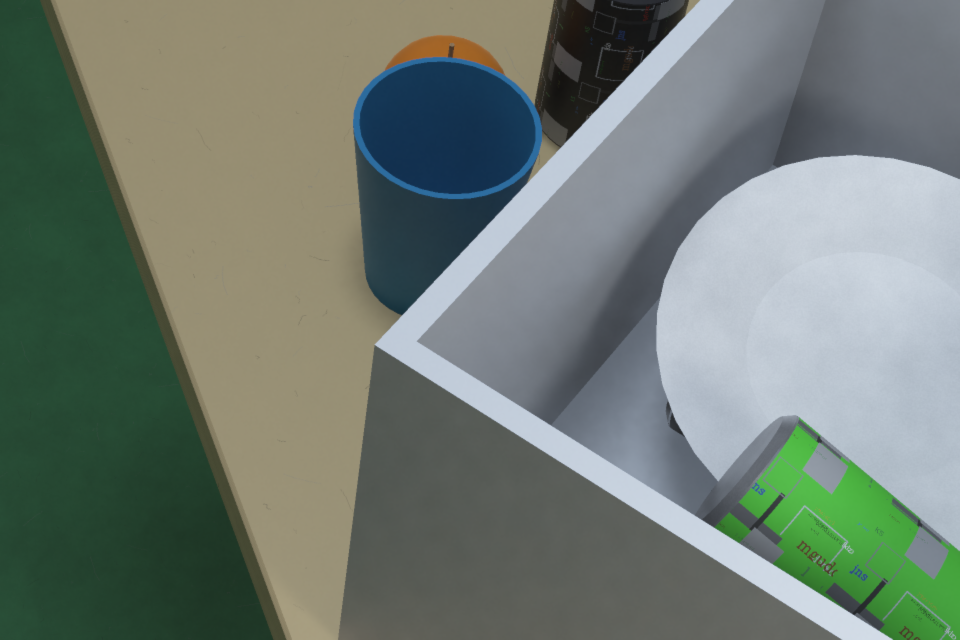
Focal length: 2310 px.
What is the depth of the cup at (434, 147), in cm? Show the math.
Physical span: about 9.8 cm
Opposite edges: (361, 225), (503, 75)
Apparent span = sqrt((503 - 361)^2 + (225 - 75)^2) = 207 px
Depth = focal length * physical span / apparent span = 2310 * 9.8 / 207 = 109.4 cm
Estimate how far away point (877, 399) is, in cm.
103.3
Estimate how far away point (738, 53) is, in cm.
103.4
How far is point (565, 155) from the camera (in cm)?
91.6
